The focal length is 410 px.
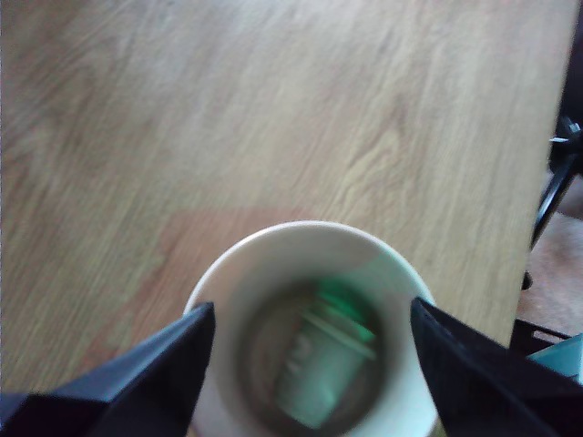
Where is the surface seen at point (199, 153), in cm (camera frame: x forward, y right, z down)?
(24.6, -5.4, -3.9)

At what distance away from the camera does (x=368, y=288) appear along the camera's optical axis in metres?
0.169

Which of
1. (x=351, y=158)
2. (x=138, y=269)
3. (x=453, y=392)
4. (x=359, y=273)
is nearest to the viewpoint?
(x=453, y=392)

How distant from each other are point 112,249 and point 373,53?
20.1 centimetres

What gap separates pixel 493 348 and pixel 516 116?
19.9 centimetres

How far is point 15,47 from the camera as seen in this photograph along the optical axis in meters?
0.282

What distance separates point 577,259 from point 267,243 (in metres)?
1.028

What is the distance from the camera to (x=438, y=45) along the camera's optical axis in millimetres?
272

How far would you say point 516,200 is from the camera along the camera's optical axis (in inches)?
8.95

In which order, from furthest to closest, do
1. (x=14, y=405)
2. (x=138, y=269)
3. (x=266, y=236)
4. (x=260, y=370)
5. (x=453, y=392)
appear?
(x=138, y=269)
(x=260, y=370)
(x=266, y=236)
(x=453, y=392)
(x=14, y=405)

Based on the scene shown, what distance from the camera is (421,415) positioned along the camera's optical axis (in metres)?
0.122

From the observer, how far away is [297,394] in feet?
0.614

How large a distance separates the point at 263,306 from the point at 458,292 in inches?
3.87

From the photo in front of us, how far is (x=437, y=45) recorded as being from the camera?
0.272 m

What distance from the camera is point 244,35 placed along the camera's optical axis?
281 millimetres

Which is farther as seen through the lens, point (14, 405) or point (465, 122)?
point (465, 122)

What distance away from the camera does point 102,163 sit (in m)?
0.245

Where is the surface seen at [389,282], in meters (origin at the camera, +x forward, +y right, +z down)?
(0.149, 0.036, 0.023)

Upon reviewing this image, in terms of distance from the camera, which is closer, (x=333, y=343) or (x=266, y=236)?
(x=266, y=236)

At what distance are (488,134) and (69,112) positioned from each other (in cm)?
25.5

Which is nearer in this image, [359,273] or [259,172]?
[359,273]

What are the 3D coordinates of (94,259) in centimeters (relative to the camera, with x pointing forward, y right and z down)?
(22.2, -10.4, 2.1)

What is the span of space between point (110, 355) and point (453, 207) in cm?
19.2
